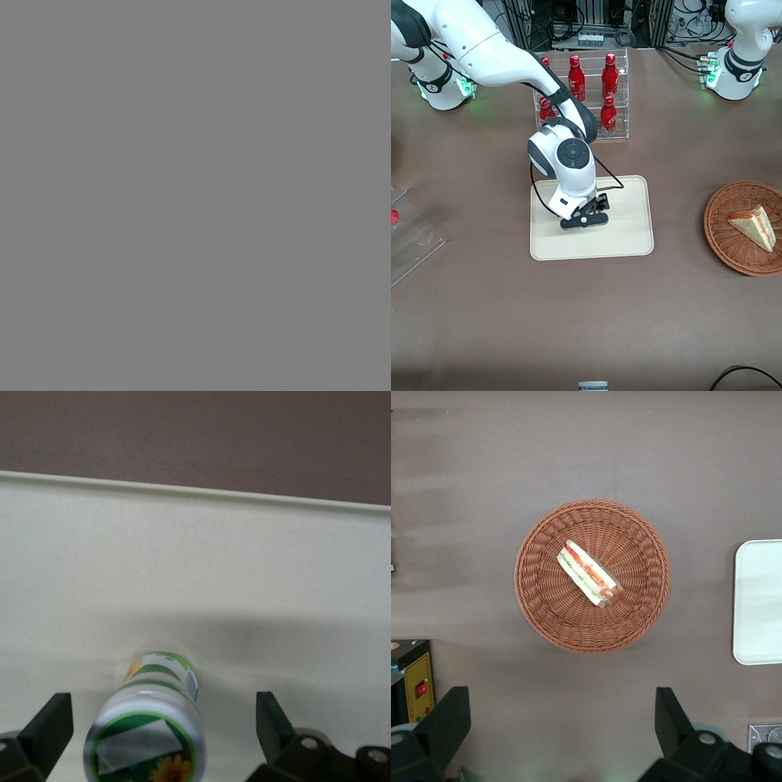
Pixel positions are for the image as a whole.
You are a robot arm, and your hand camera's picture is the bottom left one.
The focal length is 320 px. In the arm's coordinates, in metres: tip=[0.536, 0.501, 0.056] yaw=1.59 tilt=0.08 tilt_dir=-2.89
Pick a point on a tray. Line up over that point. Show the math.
Tray: pixel (263, 595)
Where the gripper would land: (165, 694)
Gap right in the picture ≈ 0.063 m
Gap up in the picture ≈ 0.043 m
Picture right, in the arm's axes = (cos(yaw), sin(yaw)) = (cos(1.59), sin(1.59)) = (-0.019, 1.000)
Picture up, in the arm's axes = (-sin(yaw), cos(yaw)) = (-1.000, -0.019)
Move = gap right × picture right + gap up × picture up = 0.063 × (-0.019, 1.000) + 0.043 × (-1.000, -0.019) = (-0.044, 0.062) m
New position = tip + move = (0.536, 0.501) + (-0.044, 0.062) = (0.492, 0.563) m
Distance to move = √((-0.044)² + 0.062²) = 0.076 m
Lined up before moving (within 0.02 m)? 0.076 ≥ 0.02, so no
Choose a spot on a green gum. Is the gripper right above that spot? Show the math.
Green gum: pixel (148, 740)
Where the gripper would land: (165, 694)
Gap right in the picture ≈ -0.007 m
Gap up in the picture ≈ -0.013 m
Picture right, in the arm's axes = (cos(yaw), sin(yaw)) = (cos(1.59), sin(1.59)) = (-0.019, 1.000)
Picture up, in the arm's axes = (-sin(yaw), cos(yaw)) = (-1.000, -0.019)
Move = gap right × picture right + gap up × picture up = -0.007 × (-0.019, 1.000) + (-0.013) × (-1.000, -0.019) = (0.013, -0.007) m
New position = tip + move = (0.536, 0.501) + (0.013, -0.007) = (0.549, 0.494) m
Distance to move = √(0.013² + (-0.007)²) = 0.015 m
Lined up (within 0.02 m)? 0.015 < 0.02, so yes
